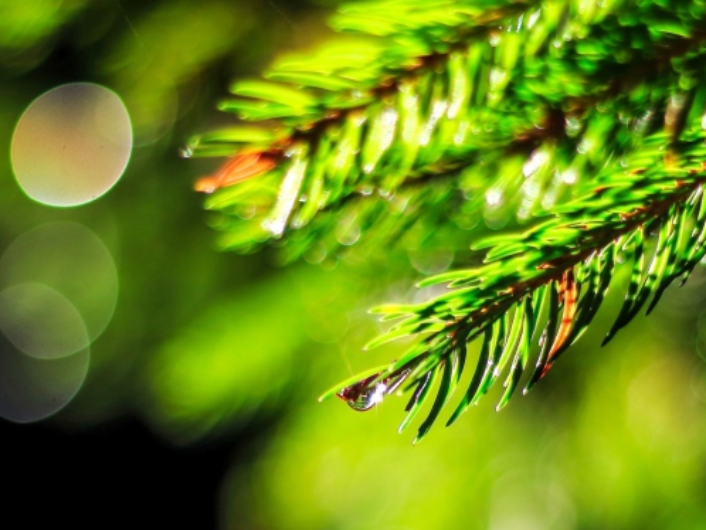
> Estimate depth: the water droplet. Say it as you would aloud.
seven inches
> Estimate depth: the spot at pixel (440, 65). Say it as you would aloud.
seven inches
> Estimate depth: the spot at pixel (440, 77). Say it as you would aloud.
seven inches
